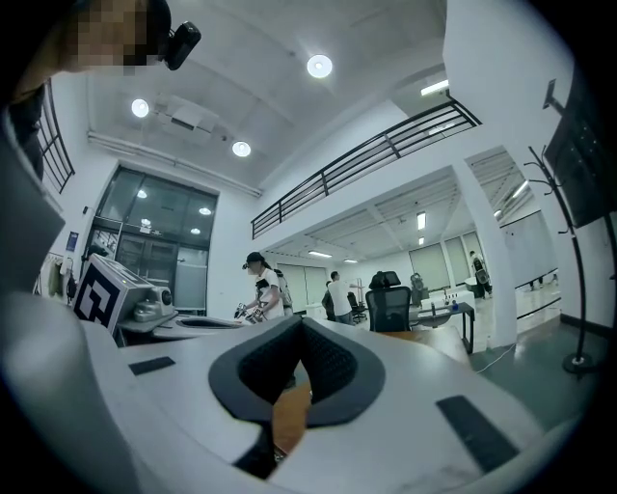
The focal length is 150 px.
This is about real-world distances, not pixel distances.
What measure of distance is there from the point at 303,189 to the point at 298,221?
0.950 m

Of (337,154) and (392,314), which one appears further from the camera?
(337,154)

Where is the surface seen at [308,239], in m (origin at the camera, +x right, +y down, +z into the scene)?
(0.101, -0.200, 4.289)

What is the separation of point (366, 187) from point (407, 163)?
29.20 inches

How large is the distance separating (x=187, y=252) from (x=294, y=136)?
15.858 ft

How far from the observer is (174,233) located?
138.12 inches

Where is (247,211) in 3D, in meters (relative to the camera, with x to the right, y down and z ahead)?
(-2.130, -1.294, 5.153)

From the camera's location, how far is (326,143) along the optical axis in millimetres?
3416

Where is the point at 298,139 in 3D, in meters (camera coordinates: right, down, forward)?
(-0.183, -3.202, 3.790)

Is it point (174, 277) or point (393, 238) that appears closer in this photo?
point (174, 277)

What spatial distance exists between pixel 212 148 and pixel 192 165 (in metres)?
0.866

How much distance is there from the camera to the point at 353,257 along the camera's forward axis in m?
6.361

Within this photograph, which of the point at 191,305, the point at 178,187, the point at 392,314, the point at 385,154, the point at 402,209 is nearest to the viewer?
the point at 392,314

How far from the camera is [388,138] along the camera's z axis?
214.2 cm

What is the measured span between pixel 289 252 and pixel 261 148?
12.330 feet

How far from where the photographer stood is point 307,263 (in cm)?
666.4

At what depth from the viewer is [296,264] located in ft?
20.618

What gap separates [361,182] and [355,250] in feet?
11.947

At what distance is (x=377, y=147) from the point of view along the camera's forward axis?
2.299 metres

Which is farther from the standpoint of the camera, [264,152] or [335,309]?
[264,152]

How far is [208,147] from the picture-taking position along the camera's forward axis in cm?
368.2

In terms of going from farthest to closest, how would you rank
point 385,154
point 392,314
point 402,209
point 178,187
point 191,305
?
point 178,187
point 191,305
point 402,209
point 385,154
point 392,314

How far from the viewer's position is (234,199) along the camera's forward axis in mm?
4908
